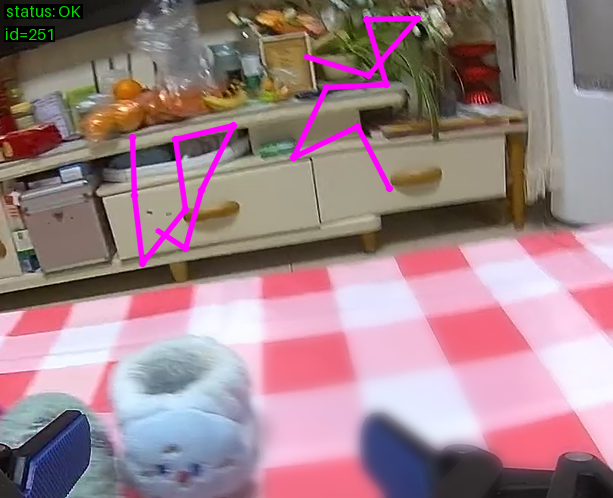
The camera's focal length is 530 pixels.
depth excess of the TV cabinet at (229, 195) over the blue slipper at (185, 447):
109 centimeters.
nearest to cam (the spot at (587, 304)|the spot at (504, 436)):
The spot at (504, 436).
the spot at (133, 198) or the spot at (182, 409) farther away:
The spot at (133, 198).
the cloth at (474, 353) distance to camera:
30 centimeters.
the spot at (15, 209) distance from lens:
125 centimeters.
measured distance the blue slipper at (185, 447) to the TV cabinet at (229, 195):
112 centimeters.
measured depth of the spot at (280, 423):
27 centimeters.
